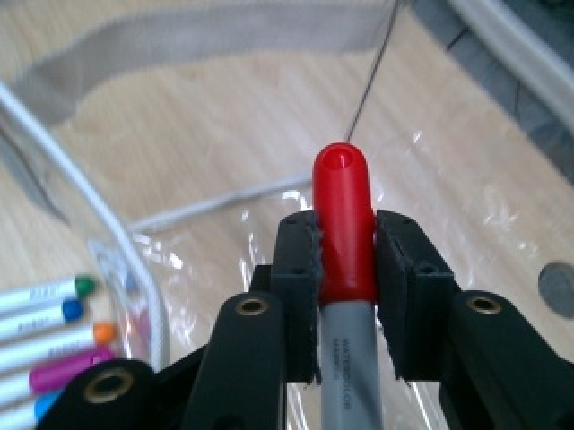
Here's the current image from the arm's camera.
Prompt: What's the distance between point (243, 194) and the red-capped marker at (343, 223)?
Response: ~23.2 centimetres

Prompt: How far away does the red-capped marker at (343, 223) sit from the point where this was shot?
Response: ~9.5 centimetres

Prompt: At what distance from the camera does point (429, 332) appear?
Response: ~7.1 centimetres

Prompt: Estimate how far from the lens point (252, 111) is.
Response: ~35.3 centimetres

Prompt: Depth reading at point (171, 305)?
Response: ~28.6 centimetres

